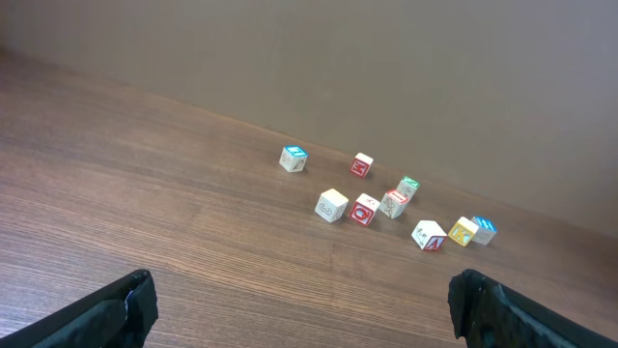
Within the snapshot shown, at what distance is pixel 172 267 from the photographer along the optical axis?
0.939 feet

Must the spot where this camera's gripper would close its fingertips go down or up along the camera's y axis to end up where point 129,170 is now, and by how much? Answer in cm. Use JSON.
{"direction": "up", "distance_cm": 3.9}

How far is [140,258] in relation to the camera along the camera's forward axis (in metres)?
0.28

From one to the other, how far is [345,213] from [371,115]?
235mm

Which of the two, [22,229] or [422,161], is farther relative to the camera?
[422,161]

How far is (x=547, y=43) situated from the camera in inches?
20.94

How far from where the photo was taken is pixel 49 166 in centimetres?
34.4

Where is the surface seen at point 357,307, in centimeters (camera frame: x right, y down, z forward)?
(4.8, 13.3, 31.4)

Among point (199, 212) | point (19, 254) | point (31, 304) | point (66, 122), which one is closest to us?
point (31, 304)

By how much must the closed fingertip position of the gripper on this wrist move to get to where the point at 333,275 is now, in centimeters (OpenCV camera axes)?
(2.6, 7.6, 24.6)

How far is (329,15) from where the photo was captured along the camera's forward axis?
0.52 m

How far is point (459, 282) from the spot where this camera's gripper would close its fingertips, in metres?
0.05

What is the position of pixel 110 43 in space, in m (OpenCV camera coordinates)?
(-0.357, -0.236, 0.555)

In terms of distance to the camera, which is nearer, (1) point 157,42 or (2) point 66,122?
(2) point 66,122

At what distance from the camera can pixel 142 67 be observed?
57.3 cm

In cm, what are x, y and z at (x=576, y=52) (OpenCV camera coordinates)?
(46.3, -21.2, 53.8)

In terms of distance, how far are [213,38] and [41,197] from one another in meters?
0.37

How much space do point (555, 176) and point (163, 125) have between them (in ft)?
2.54

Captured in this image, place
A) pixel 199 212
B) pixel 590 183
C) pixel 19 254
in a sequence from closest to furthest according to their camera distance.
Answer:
pixel 19 254, pixel 199 212, pixel 590 183

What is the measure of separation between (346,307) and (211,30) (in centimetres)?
49.2

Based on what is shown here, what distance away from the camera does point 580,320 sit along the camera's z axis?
0.42 metres

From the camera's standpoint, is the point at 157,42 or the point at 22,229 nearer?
the point at 22,229

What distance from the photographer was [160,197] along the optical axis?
35.8cm

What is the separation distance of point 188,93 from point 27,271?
1.383 feet

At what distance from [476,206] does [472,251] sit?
0.598ft

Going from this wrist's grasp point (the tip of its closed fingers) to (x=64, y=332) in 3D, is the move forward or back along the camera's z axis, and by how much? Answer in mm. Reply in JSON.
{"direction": "back", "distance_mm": 34}

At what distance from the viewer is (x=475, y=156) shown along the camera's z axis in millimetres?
639
